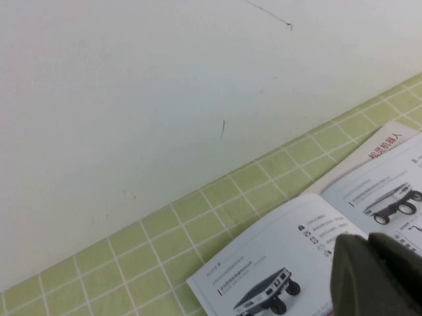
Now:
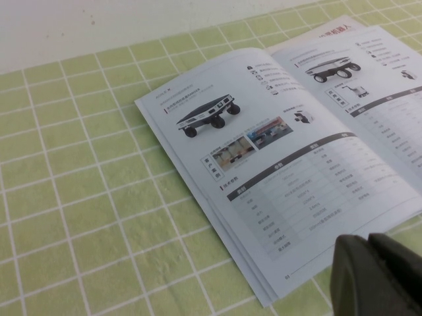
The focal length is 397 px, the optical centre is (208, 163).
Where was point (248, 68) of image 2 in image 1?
[299, 228]
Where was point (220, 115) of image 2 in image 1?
[279, 297]
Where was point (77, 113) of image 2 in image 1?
[132, 303]
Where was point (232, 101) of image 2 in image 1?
[289, 277]
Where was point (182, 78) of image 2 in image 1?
[231, 247]
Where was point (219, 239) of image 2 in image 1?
out of view
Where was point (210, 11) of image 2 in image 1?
[247, 152]
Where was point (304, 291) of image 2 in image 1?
out of view
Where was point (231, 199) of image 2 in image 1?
out of view
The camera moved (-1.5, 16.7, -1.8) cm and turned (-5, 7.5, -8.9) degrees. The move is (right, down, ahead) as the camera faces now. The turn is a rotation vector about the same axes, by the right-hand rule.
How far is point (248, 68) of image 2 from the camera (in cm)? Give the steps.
Match in image 1: (299, 228)
Lens distortion: small
Without the rotation = (299, 228) rotated by (5, -7.5, 8.9) degrees = (237, 201)
Shift in y = 201 - 68 = 133 px
Pixels from centre = 201 - 163 = 38 px
Depth = (focal length * move down - pixels from centre * move ahead) / shift = (397 * 16.7 - 38 * (-1.8)) / 133 = (6629.9 - (-68.4)) / 133 = 6698.3 / 133 = 50.4 cm
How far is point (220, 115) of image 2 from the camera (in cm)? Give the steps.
Match in image 1: (279, 297)
Lens distortion: small
Without the rotation = (279, 297) rotated by (5, -7.5, 8.9) degrees = (207, 263)
Shift in y = 263 - 115 = 148 px
Pixels from centre = 263 - 163 = 100 px
Depth = (focal length * move down - pixels from centre * move ahead) / shift = (397 * 16.7 - 100 * (-1.8)) / 148 = (6629.9 - (-180)) / 148 = 6809.9 / 148 = 46.0 cm
